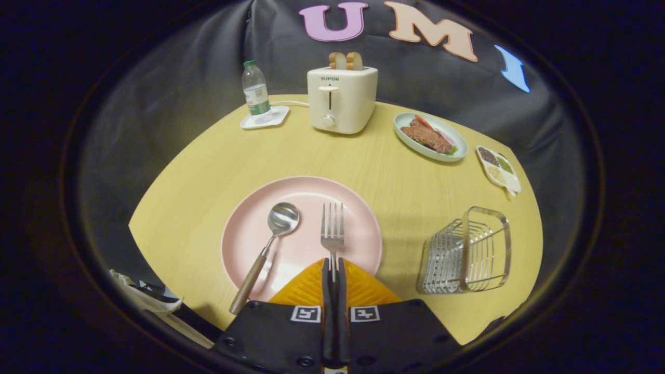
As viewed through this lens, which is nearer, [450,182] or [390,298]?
[390,298]

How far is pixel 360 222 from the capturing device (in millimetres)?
230

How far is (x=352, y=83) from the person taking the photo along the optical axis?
248mm

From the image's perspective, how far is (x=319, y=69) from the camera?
266mm

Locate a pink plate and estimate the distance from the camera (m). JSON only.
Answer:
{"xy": [307, 190], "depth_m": 0.264}

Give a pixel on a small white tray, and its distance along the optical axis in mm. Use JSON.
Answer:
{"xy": [265, 118], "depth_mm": 415}

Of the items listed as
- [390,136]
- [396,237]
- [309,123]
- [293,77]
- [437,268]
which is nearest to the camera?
[437,268]

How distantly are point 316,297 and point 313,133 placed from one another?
38.2 centimetres

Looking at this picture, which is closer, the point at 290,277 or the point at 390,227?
the point at 290,277

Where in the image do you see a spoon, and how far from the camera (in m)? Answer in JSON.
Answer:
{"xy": [265, 253], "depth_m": 0.191}

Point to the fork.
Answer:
[332,228]

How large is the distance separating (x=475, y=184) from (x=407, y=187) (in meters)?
0.184

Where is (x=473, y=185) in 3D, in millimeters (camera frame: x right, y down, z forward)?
(299, -21, 282)

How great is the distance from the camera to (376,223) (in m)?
0.208

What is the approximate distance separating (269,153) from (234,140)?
156mm

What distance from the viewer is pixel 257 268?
0.552 ft

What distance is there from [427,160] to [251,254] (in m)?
0.384

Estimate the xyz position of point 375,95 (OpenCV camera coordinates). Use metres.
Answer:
(0.108, -0.308, 0.385)

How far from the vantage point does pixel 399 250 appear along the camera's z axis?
219 millimetres

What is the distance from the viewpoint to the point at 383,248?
0.728ft

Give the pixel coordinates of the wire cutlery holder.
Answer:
(468, 255)

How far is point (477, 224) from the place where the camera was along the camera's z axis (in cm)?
22.8

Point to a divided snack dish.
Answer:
(497, 169)
